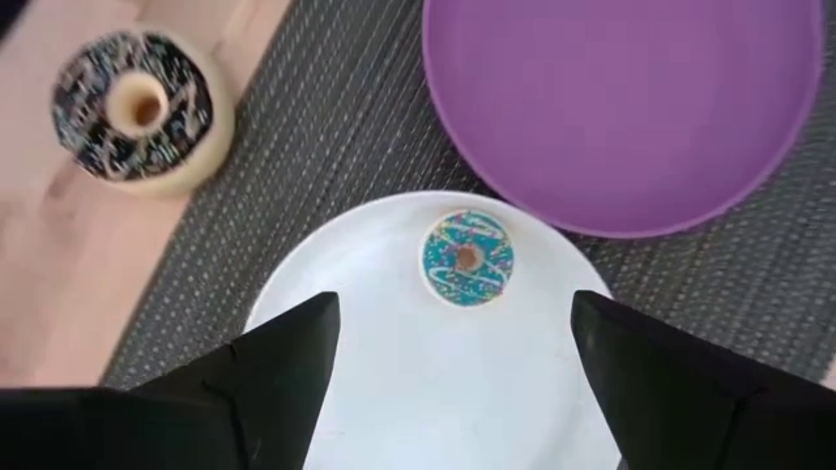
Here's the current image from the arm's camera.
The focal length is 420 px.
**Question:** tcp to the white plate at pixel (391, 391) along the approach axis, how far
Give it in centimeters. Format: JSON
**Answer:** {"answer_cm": 8.7}

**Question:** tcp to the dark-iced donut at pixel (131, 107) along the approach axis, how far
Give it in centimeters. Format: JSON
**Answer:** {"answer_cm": 11.5}

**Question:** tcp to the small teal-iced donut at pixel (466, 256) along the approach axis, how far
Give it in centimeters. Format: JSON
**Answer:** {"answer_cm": 9.7}

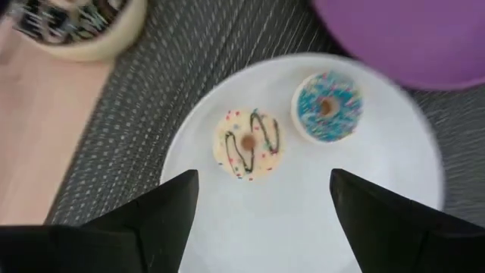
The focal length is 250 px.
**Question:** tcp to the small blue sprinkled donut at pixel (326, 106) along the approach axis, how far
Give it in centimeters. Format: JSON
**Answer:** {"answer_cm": 6.4}

